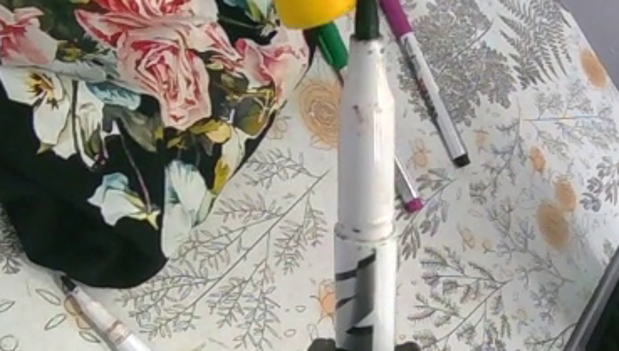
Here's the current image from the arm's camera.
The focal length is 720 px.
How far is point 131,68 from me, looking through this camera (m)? 0.32
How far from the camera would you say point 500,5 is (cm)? 63
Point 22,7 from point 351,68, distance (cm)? 27
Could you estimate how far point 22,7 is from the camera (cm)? 33
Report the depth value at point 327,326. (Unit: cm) 38
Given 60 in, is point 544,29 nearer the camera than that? yes
